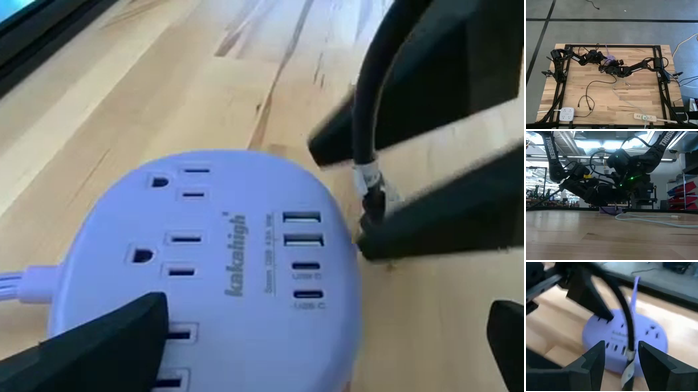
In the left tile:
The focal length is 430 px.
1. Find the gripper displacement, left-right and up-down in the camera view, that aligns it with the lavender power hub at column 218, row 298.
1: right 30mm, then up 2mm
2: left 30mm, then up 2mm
2
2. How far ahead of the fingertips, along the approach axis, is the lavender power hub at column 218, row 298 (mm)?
7mm
